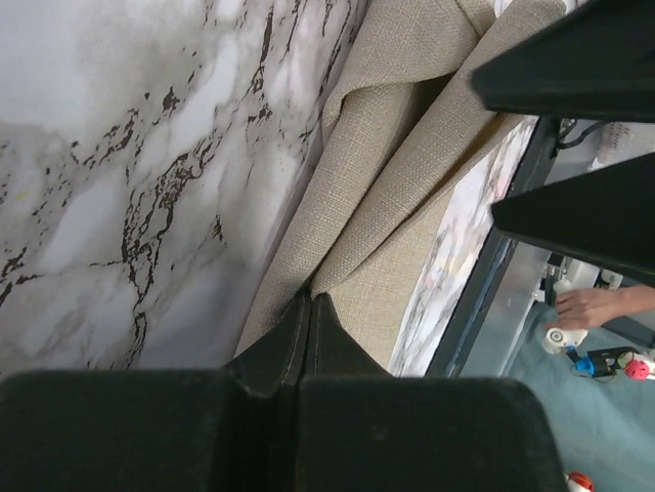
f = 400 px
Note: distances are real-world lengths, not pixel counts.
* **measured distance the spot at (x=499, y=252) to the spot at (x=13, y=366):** 42 cm
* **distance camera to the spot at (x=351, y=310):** 17 cm
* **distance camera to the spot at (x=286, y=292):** 13 cm
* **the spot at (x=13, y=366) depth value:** 8 cm
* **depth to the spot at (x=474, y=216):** 31 cm
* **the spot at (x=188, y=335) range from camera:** 12 cm
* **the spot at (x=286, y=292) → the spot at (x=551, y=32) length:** 10 cm
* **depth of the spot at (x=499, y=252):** 43 cm
